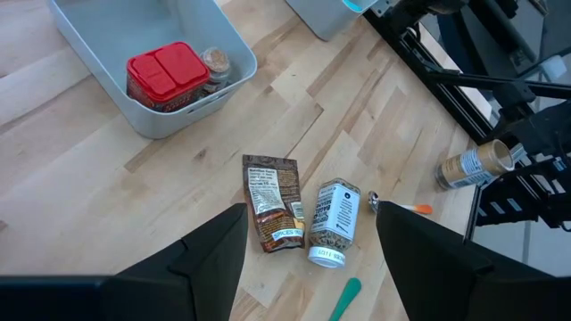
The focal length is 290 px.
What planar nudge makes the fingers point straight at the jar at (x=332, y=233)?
Right 4.2 cm, then down 14.1 cm

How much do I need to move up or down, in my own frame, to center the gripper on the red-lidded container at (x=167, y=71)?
Up 4.4 cm

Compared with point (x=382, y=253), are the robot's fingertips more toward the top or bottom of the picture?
Top

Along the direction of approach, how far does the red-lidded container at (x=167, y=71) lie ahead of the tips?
17.6 cm

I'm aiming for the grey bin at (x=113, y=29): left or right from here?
Left

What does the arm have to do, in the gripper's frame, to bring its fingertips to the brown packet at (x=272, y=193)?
Left 3.0 cm, then down 10.3 cm, then forward 23.1 cm

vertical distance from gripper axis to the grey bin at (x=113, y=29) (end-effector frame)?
Up 8.8 cm

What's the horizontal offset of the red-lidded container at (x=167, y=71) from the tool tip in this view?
Left 12.0 cm

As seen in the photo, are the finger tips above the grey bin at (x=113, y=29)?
No

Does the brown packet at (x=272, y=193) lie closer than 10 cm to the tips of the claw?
No

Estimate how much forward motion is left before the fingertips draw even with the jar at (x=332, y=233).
20.0 cm

